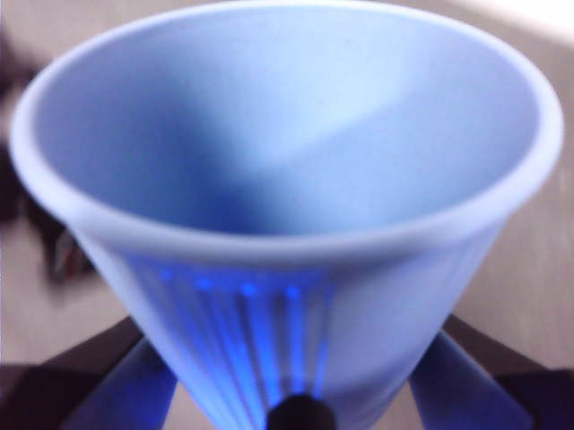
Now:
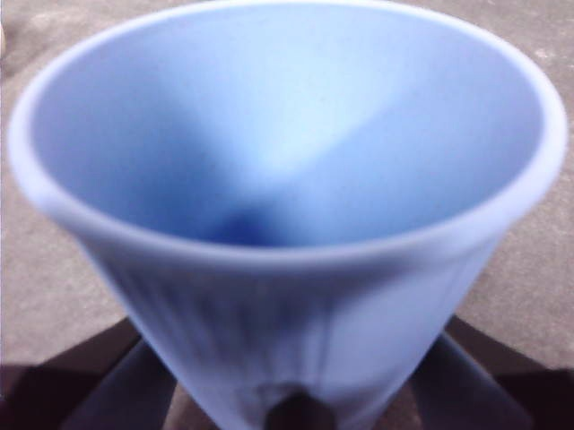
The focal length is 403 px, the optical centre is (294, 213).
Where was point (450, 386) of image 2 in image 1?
on the gripper
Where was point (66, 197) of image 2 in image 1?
moved
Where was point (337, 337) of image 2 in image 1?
moved
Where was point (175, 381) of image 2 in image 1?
on the gripper
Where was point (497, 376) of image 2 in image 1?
on the gripper
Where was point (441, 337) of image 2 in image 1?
on the gripper
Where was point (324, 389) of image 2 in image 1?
moved
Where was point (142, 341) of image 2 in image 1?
on the gripper
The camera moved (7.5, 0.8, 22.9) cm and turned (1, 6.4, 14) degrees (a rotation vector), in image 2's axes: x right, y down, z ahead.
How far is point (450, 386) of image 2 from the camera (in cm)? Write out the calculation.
Match in image 1: it moves with the camera, so can't triangulate
Depth by eye ≈ 9.3 cm
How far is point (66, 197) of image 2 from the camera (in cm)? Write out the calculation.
Match in image 1: it moved, so can't triangulate
Depth by eye ≈ 5.2 cm
